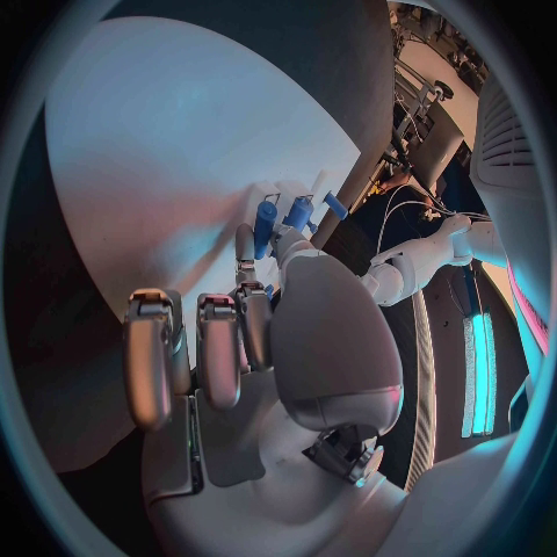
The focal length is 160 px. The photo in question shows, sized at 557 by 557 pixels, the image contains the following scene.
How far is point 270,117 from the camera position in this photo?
77mm

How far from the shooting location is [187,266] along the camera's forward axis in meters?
0.108

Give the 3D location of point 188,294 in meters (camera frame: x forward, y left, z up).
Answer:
(0.130, 0.078, -0.012)

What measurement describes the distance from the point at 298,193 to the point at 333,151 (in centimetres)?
9.1

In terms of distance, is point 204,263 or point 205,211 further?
point 204,263

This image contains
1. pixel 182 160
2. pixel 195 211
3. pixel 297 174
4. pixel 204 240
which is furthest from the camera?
pixel 297 174

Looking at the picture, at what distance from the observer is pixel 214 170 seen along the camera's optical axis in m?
0.076

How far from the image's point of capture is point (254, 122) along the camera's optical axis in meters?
0.072

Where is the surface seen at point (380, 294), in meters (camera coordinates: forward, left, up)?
(0.302, -0.237, -0.029)

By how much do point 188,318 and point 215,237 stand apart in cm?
8.9

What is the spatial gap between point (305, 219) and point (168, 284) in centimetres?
12.6

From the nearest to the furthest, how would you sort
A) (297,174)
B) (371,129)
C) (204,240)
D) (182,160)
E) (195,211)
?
(182,160), (195,211), (204,240), (297,174), (371,129)

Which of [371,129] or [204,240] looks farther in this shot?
[371,129]

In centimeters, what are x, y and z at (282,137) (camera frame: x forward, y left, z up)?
(9.5, -0.6, 8.1)

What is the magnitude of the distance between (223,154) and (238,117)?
0.060 ft

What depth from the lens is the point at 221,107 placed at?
0.176 ft

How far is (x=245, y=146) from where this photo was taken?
0.080m

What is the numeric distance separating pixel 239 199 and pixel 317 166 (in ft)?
0.355

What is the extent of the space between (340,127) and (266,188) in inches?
4.76

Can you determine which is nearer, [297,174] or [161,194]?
[161,194]

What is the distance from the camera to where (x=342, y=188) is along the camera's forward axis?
33.3cm

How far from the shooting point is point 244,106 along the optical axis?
6.1 centimetres

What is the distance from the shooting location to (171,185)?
0.201 feet
